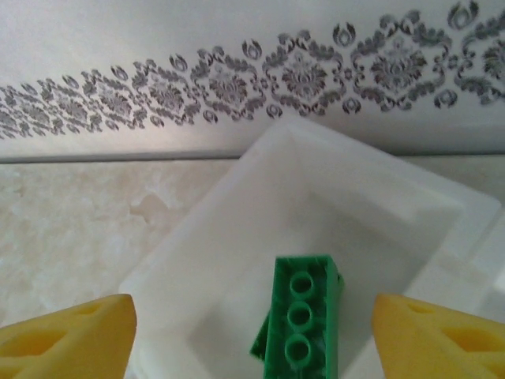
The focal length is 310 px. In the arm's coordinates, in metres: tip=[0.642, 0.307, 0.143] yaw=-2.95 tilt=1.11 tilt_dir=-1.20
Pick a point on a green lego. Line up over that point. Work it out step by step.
Green lego: pixel (295, 343)
Where the gripper would land: (305, 348)
Error right in the image ≈ -0.005 m
Error up in the image ≈ 0.004 m
Image right, in the arm's axes = (cos(yaw), sin(yaw)) = (cos(-2.95), sin(-2.95)) = (-0.982, -0.190)
Image up, in the arm's axes = (-sin(yaw), cos(yaw)) = (0.190, -0.982)
Move = error right · image right + error up · image up = -0.005 · (-0.982, -0.190) + 0.004 · (0.190, -0.982) = (0.006, -0.003) m
New position = tip + move = (0.642, 0.307) + (0.006, -0.003) = (0.648, 0.304) m
Length of the move = √(0.006² + (-0.003)²) = 0.007 m
Already lined up (within 0.02 m)? 0.007 < 0.02, so yes
